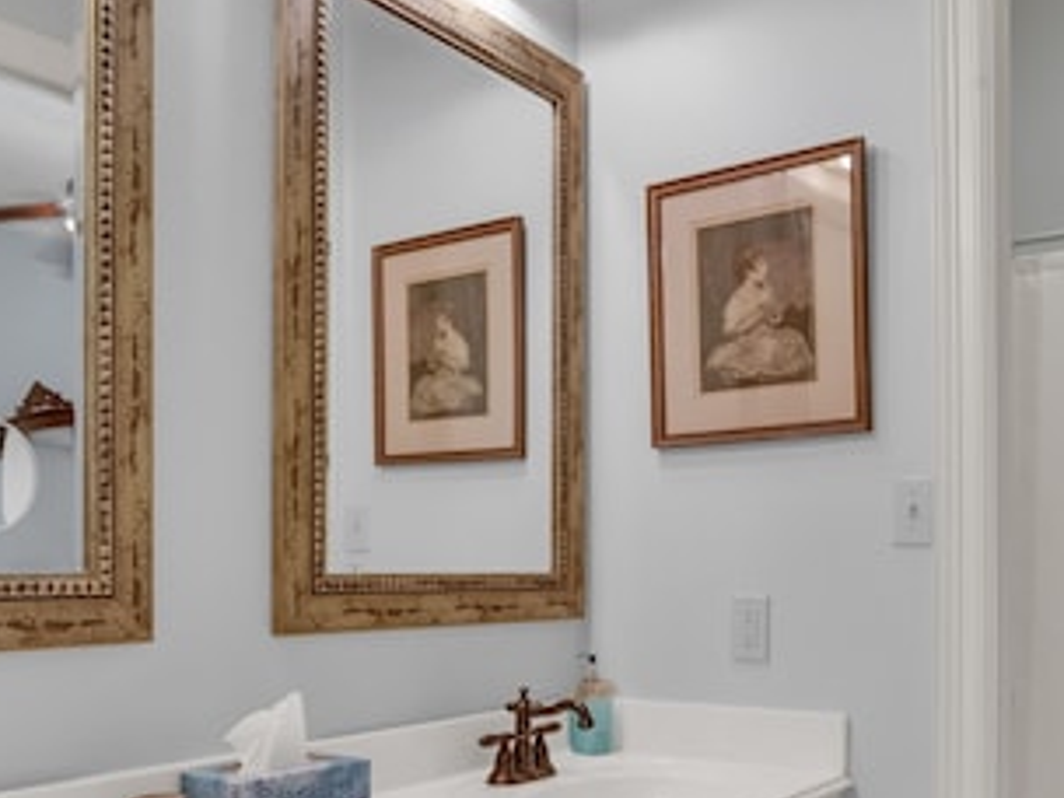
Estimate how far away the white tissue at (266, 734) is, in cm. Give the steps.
Opposite edges: (226, 741), (305, 708)
Real span ≈ 11.1 cm
Span in pixels = sqrt((305 - 226)^2 + (741 - 708)^2) = 86 px
Focal length ≈ 1130 px
Distance from the camera = focal length * real span / span in pixels = 1130 * 11.1 / 86 = 145.8 cm
